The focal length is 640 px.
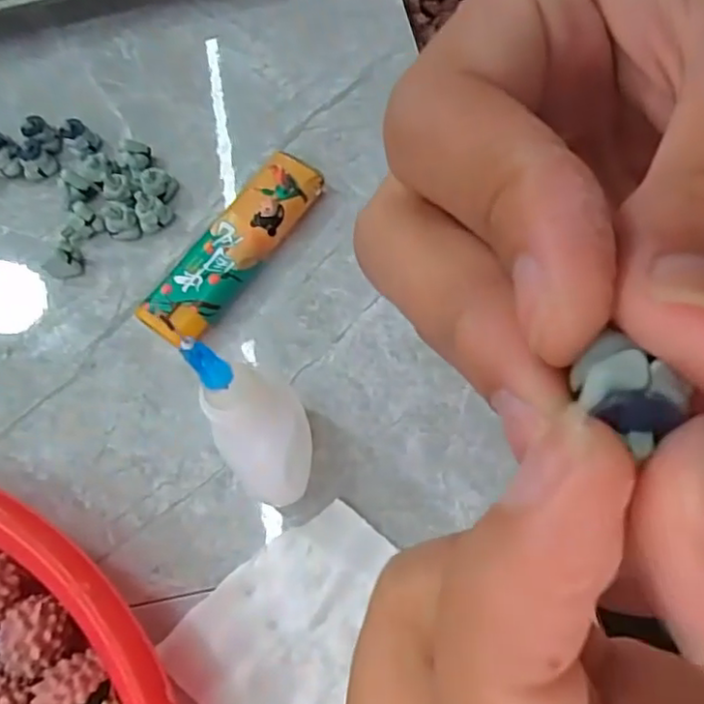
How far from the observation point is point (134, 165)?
236 mm

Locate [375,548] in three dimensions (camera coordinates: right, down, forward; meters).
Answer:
(0.007, 0.056, 0.182)

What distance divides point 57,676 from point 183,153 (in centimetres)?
17.9

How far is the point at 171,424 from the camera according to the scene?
0.668 ft

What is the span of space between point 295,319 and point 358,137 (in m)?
0.08

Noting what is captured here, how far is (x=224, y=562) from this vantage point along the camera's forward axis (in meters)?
0.19

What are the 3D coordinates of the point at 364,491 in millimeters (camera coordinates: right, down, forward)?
(4, 41, 189)

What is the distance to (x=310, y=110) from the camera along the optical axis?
24.6 centimetres

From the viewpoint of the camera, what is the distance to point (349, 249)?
22.3cm

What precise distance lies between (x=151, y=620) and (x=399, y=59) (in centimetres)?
21.9

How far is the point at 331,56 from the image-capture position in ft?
0.84

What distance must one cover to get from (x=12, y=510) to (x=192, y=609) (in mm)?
56

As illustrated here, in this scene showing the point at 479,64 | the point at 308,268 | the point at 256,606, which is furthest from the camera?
the point at 308,268

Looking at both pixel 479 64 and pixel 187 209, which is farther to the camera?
pixel 187 209

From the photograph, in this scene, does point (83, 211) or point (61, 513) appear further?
point (83, 211)

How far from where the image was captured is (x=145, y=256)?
228 mm

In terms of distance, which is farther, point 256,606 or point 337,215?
point 337,215

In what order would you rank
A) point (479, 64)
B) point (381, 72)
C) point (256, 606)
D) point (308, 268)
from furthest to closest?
point (381, 72) → point (308, 268) → point (256, 606) → point (479, 64)

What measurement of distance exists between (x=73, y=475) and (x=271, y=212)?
0.11m

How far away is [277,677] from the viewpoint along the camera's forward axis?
17.2 cm

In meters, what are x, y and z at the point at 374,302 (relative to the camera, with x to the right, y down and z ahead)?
(0.008, -0.017, 0.213)

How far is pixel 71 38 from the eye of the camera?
0.27 meters

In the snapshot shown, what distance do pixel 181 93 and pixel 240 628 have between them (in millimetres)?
200
